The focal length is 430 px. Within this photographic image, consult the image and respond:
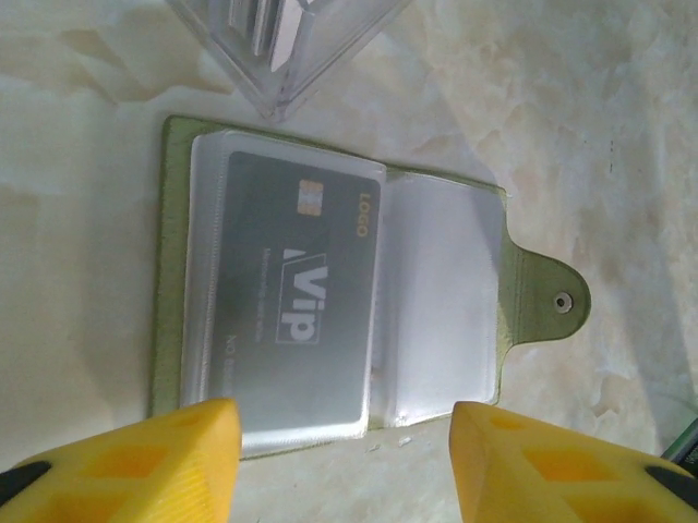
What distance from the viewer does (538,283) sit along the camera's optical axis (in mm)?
204

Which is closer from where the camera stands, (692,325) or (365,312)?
(365,312)

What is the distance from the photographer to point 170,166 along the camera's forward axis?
0.415 feet

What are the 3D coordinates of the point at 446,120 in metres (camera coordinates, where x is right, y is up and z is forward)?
(0.047, 0.064, 0.190)

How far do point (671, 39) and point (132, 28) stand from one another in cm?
37.2

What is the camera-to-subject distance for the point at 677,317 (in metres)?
0.327

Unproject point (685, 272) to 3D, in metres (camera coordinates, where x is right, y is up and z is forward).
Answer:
(0.270, -0.006, 0.333)

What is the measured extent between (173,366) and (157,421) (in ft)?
0.164

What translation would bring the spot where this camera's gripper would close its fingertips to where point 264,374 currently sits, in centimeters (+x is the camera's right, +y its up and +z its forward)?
(-2.5, 0.0, 4.0)

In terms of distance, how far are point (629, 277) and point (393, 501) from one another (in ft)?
0.728

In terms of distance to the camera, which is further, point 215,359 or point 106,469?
point 215,359

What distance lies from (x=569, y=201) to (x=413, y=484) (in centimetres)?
17.6

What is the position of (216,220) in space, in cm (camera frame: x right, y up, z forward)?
(-3.7, 1.3, 12.7)

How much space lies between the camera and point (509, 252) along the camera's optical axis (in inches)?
8.19

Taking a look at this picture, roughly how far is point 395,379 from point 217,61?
0.128m

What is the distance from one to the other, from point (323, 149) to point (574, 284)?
0.130 metres

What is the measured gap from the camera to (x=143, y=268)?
0.409 feet

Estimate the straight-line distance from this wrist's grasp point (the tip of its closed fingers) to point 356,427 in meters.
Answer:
0.061

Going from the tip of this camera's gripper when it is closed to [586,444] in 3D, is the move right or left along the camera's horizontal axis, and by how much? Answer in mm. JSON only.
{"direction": "right", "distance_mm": 40}

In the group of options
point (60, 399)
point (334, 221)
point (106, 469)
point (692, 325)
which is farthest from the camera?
point (692, 325)

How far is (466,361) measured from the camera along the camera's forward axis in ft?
0.618

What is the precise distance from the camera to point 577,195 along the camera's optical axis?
0.248m

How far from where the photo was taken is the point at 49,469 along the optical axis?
62 mm

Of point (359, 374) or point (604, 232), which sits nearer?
point (359, 374)

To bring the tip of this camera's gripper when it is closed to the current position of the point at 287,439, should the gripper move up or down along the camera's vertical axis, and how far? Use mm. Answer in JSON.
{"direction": "down", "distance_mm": 22}

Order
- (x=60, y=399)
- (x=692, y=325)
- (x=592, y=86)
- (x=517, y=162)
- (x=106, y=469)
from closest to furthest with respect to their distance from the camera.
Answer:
(x=106, y=469) → (x=60, y=399) → (x=517, y=162) → (x=592, y=86) → (x=692, y=325)

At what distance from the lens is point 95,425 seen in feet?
0.390
